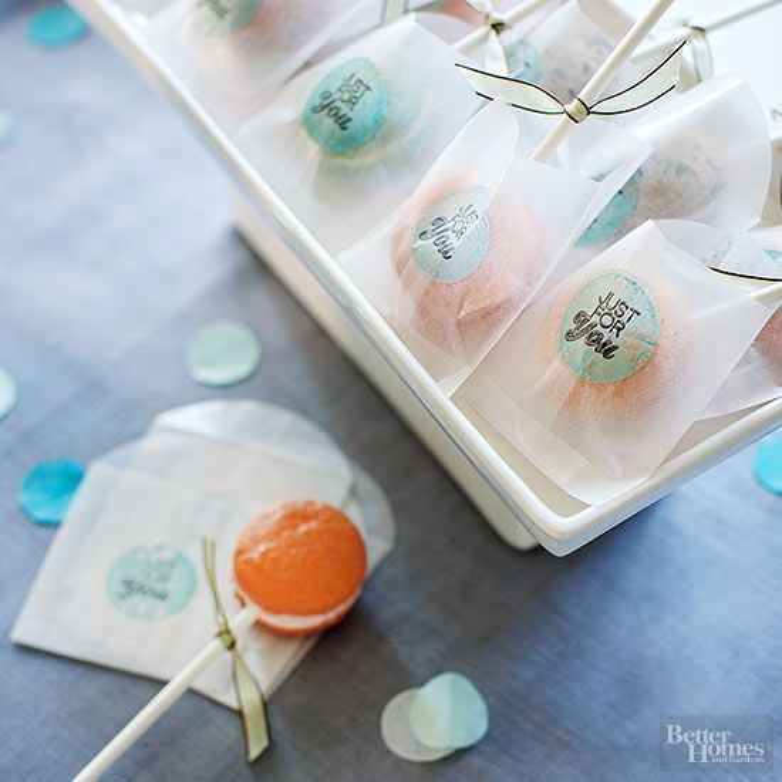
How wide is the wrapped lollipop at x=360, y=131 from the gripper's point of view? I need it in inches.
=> 2.8 inches, roughly.
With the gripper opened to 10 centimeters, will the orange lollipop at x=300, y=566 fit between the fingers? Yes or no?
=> yes
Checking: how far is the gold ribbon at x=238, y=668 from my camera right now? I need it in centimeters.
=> 54.9 centimeters from the camera.
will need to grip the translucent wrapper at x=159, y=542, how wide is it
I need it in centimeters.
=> 9.9 centimeters
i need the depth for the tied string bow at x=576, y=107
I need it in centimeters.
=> It's about 48.3 centimeters away.
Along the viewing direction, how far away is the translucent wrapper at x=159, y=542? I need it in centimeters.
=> It's roughly 58.4 centimeters from the lens.
